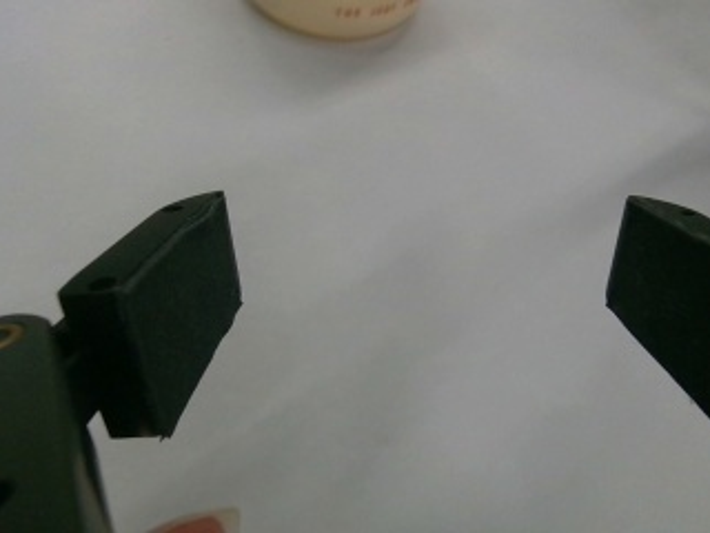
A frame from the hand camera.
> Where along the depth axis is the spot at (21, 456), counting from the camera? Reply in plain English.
0.051 m or so.
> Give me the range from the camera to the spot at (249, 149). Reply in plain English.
It's about 0.211 m away.
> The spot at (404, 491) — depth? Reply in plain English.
Estimated at 0.152 m.
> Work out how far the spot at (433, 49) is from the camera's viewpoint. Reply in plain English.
That's 0.258 m.
